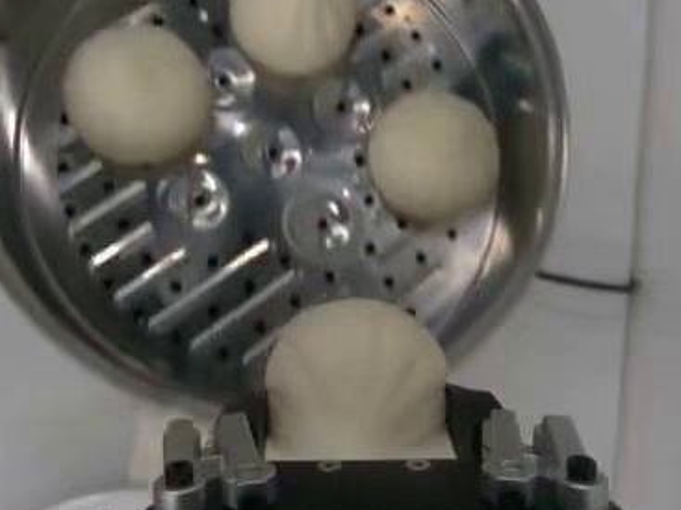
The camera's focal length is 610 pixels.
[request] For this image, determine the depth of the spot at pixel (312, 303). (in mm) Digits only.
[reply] 353
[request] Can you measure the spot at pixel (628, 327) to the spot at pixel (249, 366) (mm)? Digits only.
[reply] 355
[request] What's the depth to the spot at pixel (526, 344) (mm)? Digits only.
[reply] 519
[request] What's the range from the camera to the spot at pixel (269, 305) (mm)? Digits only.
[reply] 350
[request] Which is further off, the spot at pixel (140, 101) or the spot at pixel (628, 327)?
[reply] spot at pixel (628, 327)
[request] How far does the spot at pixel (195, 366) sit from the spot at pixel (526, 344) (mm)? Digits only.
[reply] 299
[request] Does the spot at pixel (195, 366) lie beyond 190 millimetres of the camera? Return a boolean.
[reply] True
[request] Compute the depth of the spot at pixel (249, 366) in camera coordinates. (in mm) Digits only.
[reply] 344
